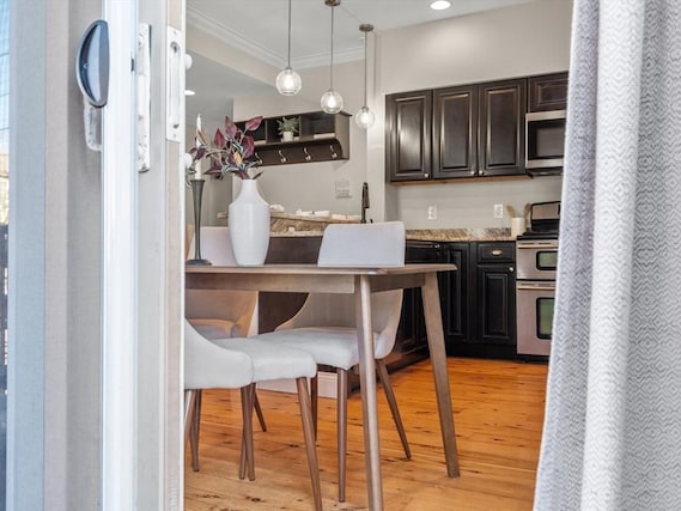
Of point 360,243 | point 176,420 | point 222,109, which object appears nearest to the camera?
point 176,420

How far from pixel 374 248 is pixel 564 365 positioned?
2021 millimetres

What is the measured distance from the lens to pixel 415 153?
209 inches

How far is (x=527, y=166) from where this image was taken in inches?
190

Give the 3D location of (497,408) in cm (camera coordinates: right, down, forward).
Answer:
(82, 80, 312)

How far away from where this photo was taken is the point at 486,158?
16.5 ft

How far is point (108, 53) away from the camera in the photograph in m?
0.65

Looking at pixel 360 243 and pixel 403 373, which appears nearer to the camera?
pixel 360 243

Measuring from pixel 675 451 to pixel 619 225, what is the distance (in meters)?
0.20

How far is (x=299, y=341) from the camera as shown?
6.61 feet

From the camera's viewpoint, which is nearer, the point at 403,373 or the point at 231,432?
the point at 231,432

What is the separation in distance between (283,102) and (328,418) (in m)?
4.47

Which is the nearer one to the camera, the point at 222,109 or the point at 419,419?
the point at 419,419

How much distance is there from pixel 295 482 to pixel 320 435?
61cm

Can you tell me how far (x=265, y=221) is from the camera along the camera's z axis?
87.1 inches

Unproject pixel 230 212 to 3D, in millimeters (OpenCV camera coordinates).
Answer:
(-408, -159, 2197)

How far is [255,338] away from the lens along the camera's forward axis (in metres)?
2.12

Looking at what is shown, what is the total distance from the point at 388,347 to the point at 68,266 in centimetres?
162

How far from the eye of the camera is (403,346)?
4211 mm

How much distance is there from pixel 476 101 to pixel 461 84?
0.24 meters

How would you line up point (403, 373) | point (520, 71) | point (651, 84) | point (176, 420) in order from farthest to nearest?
1. point (520, 71)
2. point (403, 373)
3. point (176, 420)
4. point (651, 84)

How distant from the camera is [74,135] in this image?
2.20 ft

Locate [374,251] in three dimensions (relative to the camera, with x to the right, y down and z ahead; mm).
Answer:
(143, -15, 2539)
